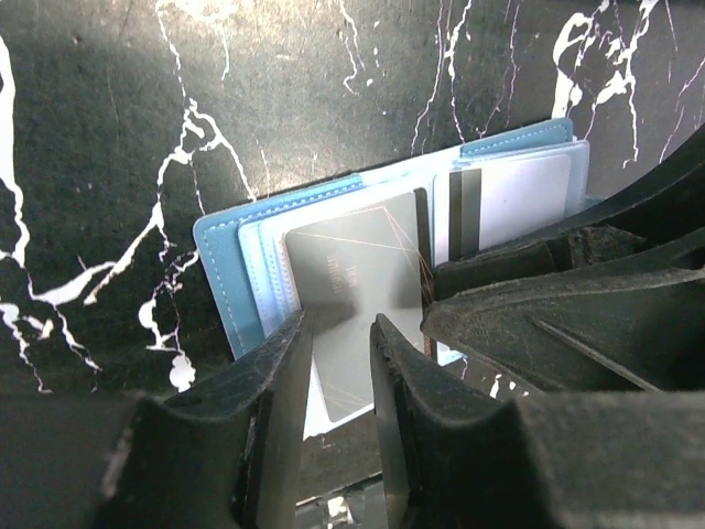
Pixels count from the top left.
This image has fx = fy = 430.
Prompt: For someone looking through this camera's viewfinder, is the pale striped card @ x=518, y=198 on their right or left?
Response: right

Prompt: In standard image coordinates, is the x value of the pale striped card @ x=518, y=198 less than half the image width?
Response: no

